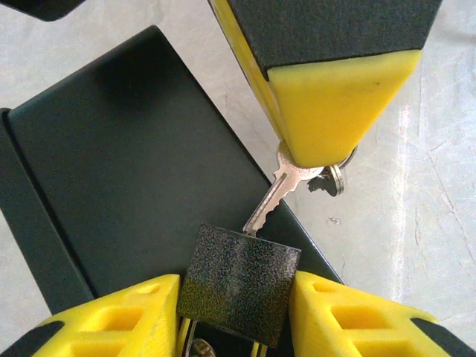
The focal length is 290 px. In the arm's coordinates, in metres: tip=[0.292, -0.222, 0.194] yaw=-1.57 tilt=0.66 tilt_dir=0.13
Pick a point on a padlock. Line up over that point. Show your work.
Padlock: at (239, 282)
Going straight down, the gripper lands at: (236, 289)
Gap right in the picture: about 0.002 m
Gap up in the picture: about 0.004 m
Picture right, in the arm's axes = (cos(yaw), sin(yaw)) = (cos(-1.57), sin(-1.57)) = (0.001, -1.000)
Picture up, in the arm's axes = (-sin(yaw), cos(yaw)) = (1.000, 0.001)
Move = gap right * picture right + gap up * picture up = 0.002 * (0.001, -1.000) + 0.004 * (1.000, 0.001) = (0.004, -0.002) m
Goal = tip + move = (0.292, -0.222) + (0.004, -0.002) = (0.296, -0.224) m
Length of the move = sqrt(0.004^2 + (-0.002)^2) = 0.004 m
Lined up to begin with (within 0.02 m)? 0.004 < 0.02, so yes
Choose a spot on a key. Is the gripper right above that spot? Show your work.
Key: at (271, 197)
Going straight down, the gripper lands at: (236, 289)
Gap right in the picture: about 0.012 m
Gap up in the picture: about 0.029 m
Picture right, in the arm's axes = (cos(yaw), sin(yaw)) = (cos(-1.57), sin(-1.57)) = (0.001, -1.000)
Picture up, in the arm's axes = (-sin(yaw), cos(yaw)) = (1.000, 0.001)
Move = gap right * picture right + gap up * picture up = 0.012 * (0.001, -1.000) + 0.029 * (1.000, 0.001) = (0.029, -0.012) m
Goal = tip + move = (0.292, -0.222) + (0.029, -0.012) = (0.321, -0.234) m
Length of the move = sqrt(0.029^2 + (-0.012)^2) = 0.031 m
Lined up (within 0.02 m)? 0.031 >= 0.02, so no
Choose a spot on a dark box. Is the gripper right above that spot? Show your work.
Dark box: at (111, 171)
Going straight down, the gripper lands at: (236, 289)
Gap right in the picture: about -0.044 m
Gap up in the picture: about 0.040 m
Picture right, in the arm's axes = (cos(yaw), sin(yaw)) = (cos(-1.57), sin(-1.57)) = (0.001, -1.000)
Picture up, in the arm's axes = (-sin(yaw), cos(yaw)) = (1.000, 0.001)
Move = gap right * picture right + gap up * picture up = -0.044 * (0.001, -1.000) + 0.040 * (1.000, 0.001) = (0.040, 0.044) m
Goal = tip + move = (0.292, -0.222) + (0.040, 0.044) = (0.332, -0.178) m
Length of the move = sqrt(0.040^2 + 0.044^2) = 0.059 m
Lined up (within 0.02 m)? 0.059 >= 0.02, so no
